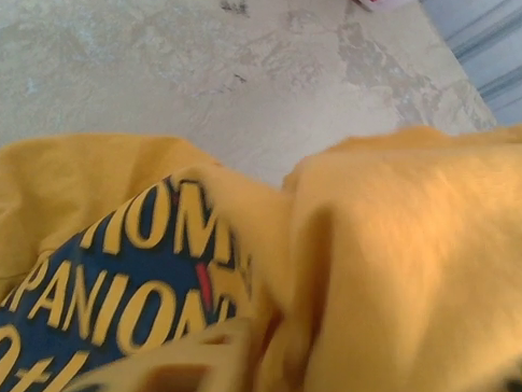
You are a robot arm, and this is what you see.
Determine whether the yellow fabric @ (414, 251) lies to the left or right of the gripper fingers in image coordinates. Answer: right
Can you tell me whether the gripper should move up or down in the image to get closer to the yellow fabric @ (414, 251)? Answer: up
